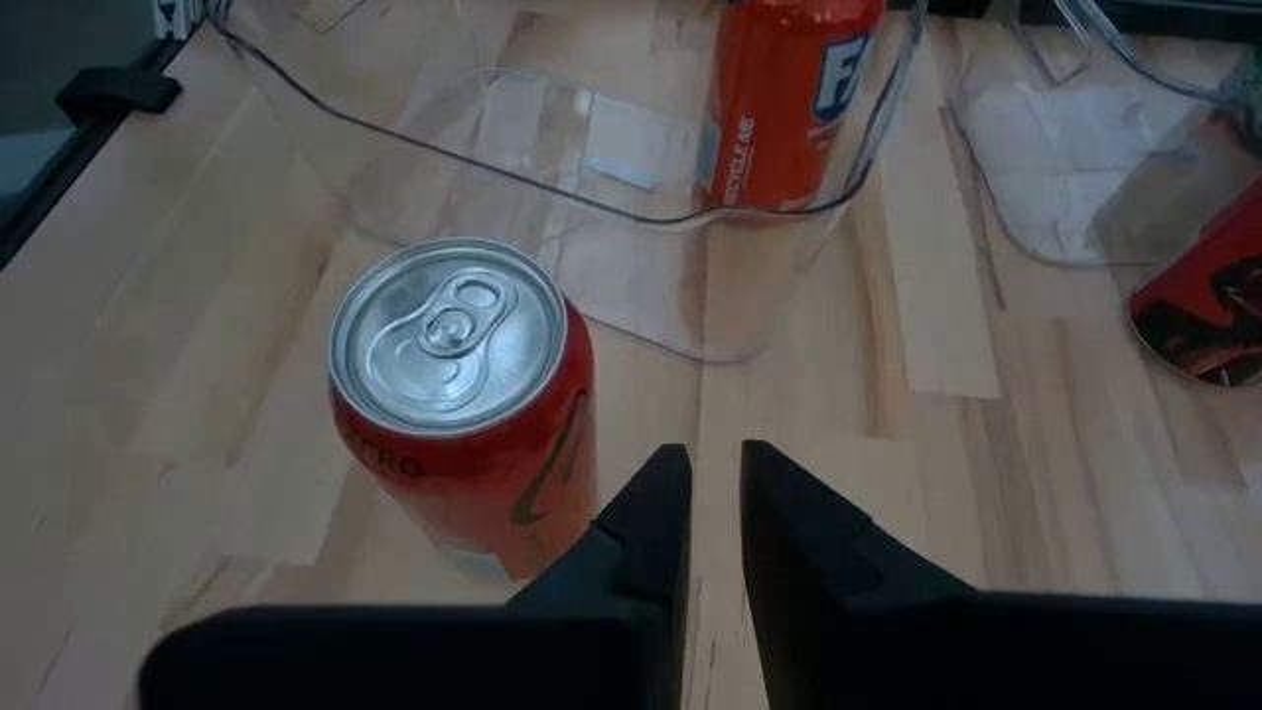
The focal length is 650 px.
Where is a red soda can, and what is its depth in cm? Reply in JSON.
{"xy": [791, 48], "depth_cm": 24.8}
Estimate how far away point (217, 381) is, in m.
0.28
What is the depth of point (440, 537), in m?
0.19
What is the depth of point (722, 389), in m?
0.28
